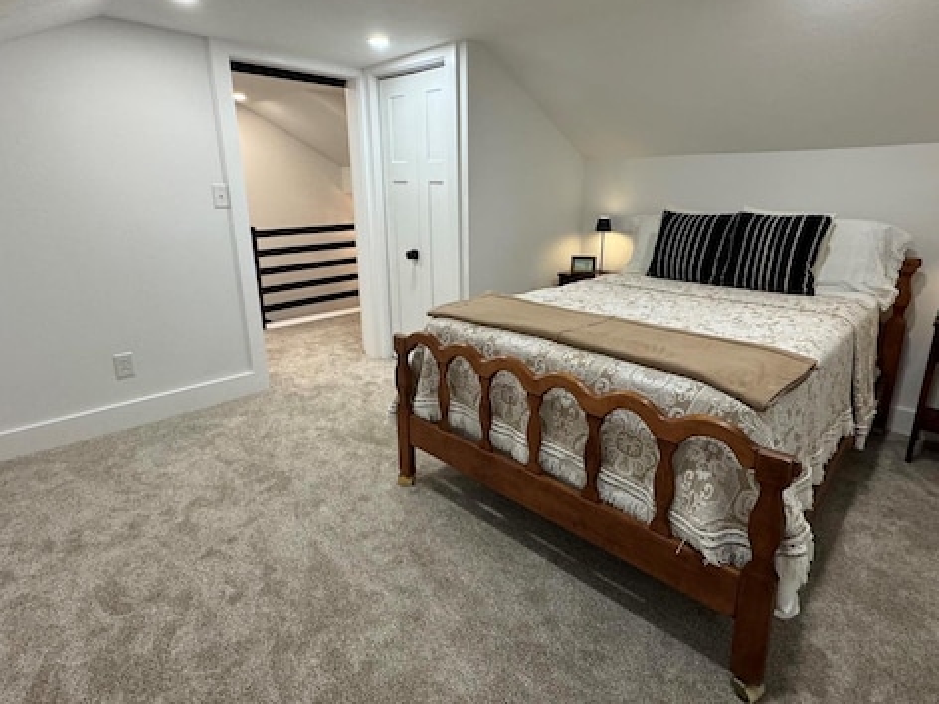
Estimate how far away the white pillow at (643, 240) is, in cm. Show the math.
Edges: (648, 213), (635, 274)
True size ≈ 38.1 cm
Size in the image = √((648 - 635)² + (274 - 213)²) = 62 px
Focal length ≈ 520 px
Depth = focal length · true size / size in the image = 520 · 38.1 / 62 = 319.5 cm
